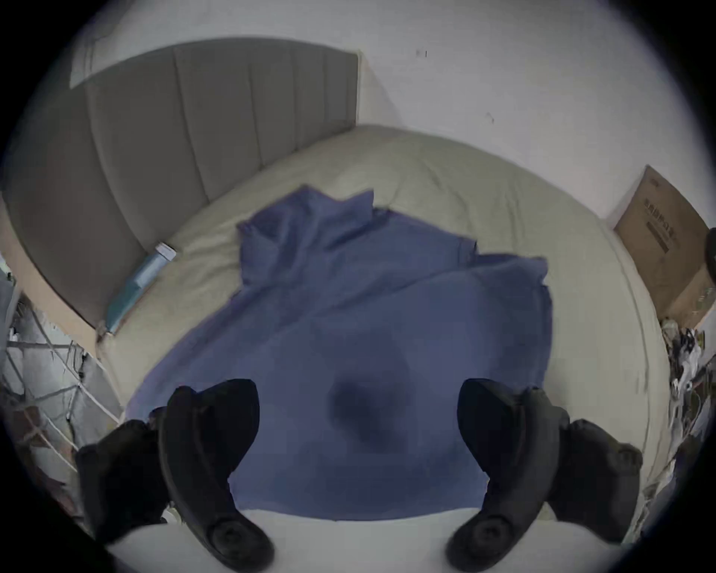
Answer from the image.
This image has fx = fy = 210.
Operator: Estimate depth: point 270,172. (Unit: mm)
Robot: 403mm.
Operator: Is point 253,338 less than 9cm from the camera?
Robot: No.
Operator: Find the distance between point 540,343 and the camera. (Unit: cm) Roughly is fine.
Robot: 17cm.
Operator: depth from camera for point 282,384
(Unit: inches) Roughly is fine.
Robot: 6in.
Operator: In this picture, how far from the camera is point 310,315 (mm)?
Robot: 188mm.
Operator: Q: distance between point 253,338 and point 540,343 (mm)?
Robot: 290mm.
